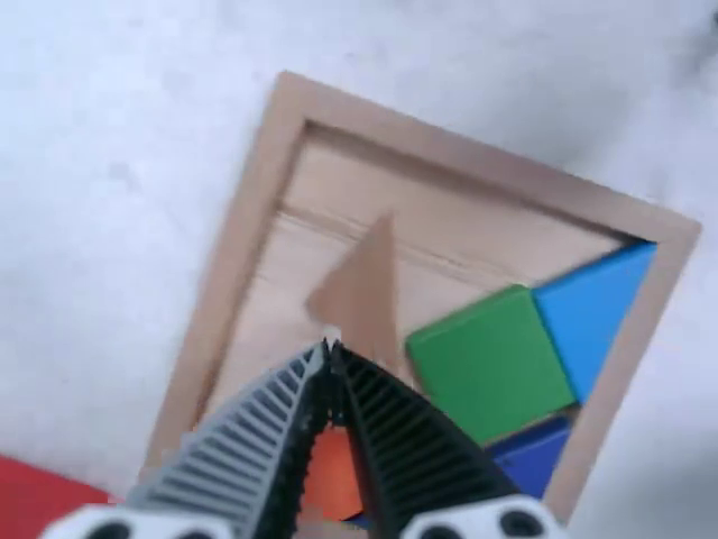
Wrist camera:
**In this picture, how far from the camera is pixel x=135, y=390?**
Maybe 6.1 in.

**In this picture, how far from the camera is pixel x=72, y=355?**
Maybe 6.0 in.

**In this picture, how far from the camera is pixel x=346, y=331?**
Maybe 5.8 in.

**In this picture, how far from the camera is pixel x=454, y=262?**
Maybe 5.7 in.

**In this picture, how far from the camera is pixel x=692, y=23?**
Maybe 5.3 in.

